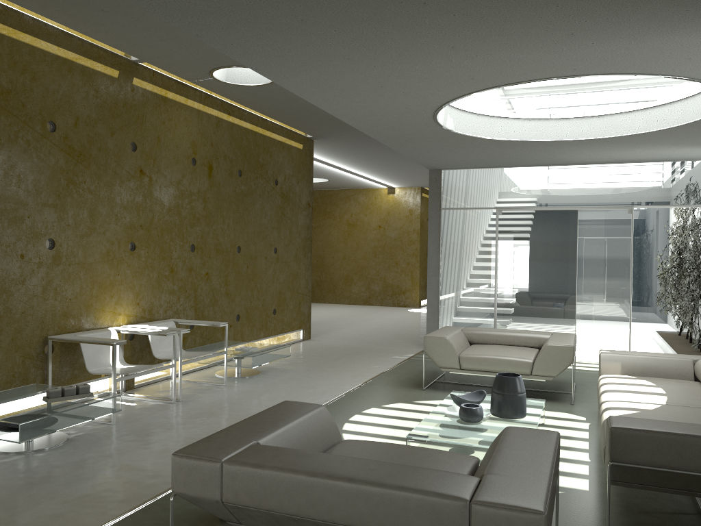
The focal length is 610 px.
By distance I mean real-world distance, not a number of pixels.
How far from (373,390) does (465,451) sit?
2045mm

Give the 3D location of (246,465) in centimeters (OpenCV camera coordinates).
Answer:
(-41, 79, 236)

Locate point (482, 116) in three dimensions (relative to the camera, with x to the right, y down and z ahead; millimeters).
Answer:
(1420, -1575, 6540)

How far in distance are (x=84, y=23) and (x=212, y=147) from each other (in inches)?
95.6

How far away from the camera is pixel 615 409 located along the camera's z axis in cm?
392

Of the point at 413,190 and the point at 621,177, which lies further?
the point at 413,190

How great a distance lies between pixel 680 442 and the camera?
2872mm

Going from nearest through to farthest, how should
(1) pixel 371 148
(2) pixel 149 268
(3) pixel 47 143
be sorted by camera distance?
(3) pixel 47 143
(2) pixel 149 268
(1) pixel 371 148

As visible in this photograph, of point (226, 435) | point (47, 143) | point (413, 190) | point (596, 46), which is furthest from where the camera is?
point (413, 190)

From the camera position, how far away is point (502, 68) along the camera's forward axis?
4199 millimetres

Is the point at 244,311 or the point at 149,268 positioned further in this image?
the point at 244,311

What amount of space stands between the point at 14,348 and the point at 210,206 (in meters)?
3.01

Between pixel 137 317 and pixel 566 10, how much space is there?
4.85 m

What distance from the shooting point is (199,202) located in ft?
23.5

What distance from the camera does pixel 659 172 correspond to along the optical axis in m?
7.98

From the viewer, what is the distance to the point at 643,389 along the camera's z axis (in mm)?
4530

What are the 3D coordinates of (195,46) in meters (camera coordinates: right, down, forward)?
(-1.43, -2.00, 5.60)

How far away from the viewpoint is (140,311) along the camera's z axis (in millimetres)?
6243

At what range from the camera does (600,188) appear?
824cm

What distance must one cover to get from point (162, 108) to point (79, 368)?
2.83m

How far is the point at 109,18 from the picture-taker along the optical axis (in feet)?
16.3

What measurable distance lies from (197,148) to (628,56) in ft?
15.7

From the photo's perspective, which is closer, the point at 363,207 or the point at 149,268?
the point at 149,268
